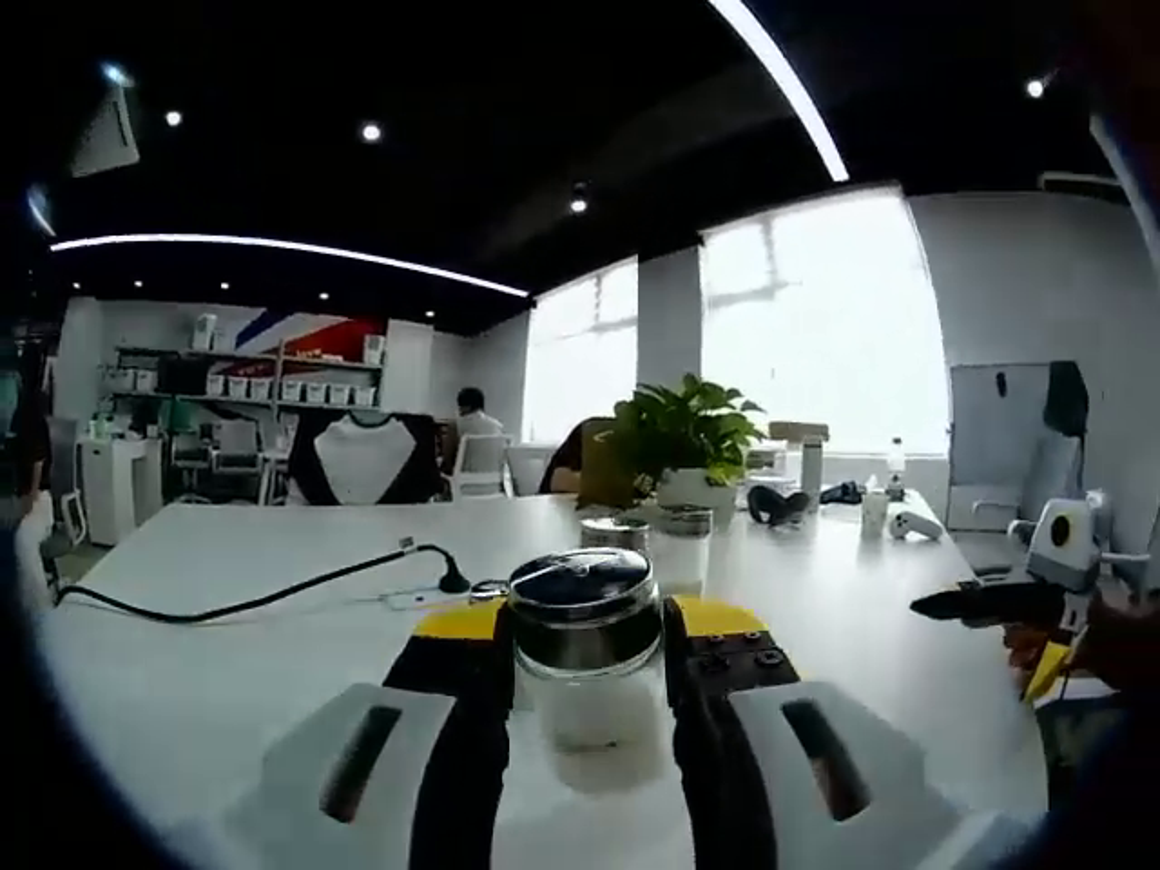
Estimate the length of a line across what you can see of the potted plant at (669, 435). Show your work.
Real size ≈ 35.7 cm
Endpoints: (614, 414), (743, 464)
Size in pixels = √((743 - 614)² + (464 - 414)²) = 138 px
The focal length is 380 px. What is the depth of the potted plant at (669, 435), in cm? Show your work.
Depth = focal length × real size / size in pixels = 380 × 35.7 / 138 = 98.3 cm
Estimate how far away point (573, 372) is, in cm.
377.4
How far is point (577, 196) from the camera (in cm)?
230.5
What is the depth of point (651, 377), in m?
2.997
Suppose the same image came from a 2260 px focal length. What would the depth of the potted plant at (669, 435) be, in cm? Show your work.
Depth = focal length × real size / size in pixels = 2260 × 35.7 / 138 = 584.7 cm
